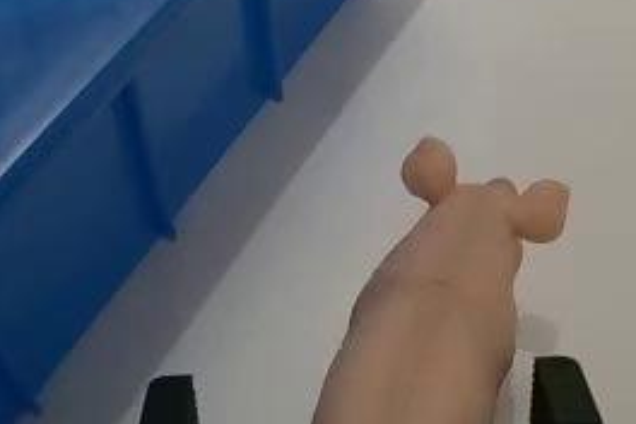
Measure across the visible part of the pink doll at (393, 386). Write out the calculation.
Real size ≈ 2.7 cm
Endpoints: (331, 364), (493, 421)
Size in pixels = √((493 - 331)² + (421 - 364)²) = 172 px
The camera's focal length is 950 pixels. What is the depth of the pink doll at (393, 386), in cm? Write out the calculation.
Distance from the camera = focal length × real size / size in pixels = 950 × 2.7 / 172 = 14.9 cm
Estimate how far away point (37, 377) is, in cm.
19.0
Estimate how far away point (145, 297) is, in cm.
20.9
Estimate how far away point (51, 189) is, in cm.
16.5
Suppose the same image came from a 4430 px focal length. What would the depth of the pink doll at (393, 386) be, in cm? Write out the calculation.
Distance from the camera = focal length × real size / size in pixels = 4430 × 2.7 / 172 = 69.5 cm
